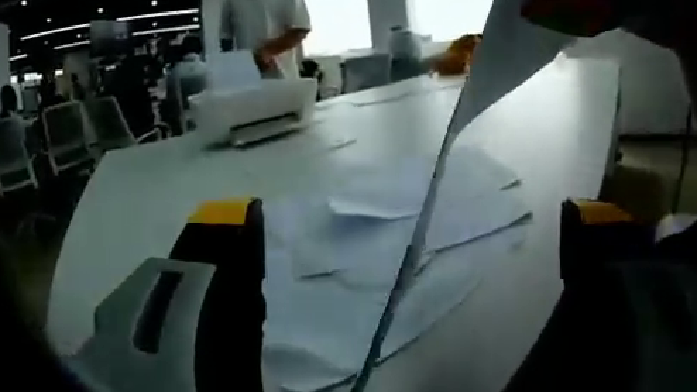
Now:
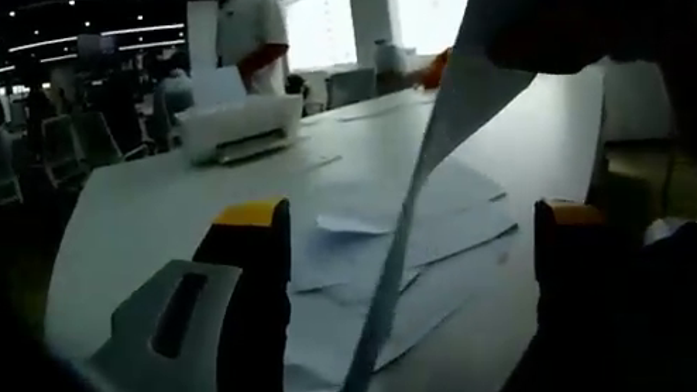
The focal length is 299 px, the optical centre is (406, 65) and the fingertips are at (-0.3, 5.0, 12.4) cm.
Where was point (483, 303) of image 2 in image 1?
[494, 291]
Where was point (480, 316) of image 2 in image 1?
[491, 305]
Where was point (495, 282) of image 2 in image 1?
[507, 270]
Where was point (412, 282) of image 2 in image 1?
[423, 268]
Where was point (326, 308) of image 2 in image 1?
[336, 293]
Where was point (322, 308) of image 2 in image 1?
[332, 293]
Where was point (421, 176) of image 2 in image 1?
[441, 155]
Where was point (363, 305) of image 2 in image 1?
[376, 290]
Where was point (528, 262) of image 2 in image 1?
[548, 257]
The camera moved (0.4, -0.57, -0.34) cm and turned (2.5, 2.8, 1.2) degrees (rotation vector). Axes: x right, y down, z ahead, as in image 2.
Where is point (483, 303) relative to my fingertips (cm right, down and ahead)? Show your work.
In image 1: (494, 291)
Lens distortion: too large to triangulate
Depth by eye ≈ 20.2 cm
Right of the camera ≈ 7.1 cm
Down from the camera ≈ 22.0 cm
From the fingertips = (right, down, depth) − fingertips = (7.1, 22.0, 20.2) − (-0.3, 5.0, 12.4) = (7.4, 17.0, 7.8) cm
Between the fingers? no
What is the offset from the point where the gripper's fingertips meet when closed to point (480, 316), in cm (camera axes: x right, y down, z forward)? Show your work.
In image 1: (491, 305)
Lens distortion: too large to triangulate
Depth by eye ≈ 18.6 cm
Right of the camera ≈ 6.5 cm
Down from the camera ≈ 22.2 cm
From the fingertips = (right, down, depth) − fingertips = (6.5, 22.2, 18.6) − (-0.3, 5.0, 12.4) = (6.8, 17.2, 6.2) cm
Between the fingers? no
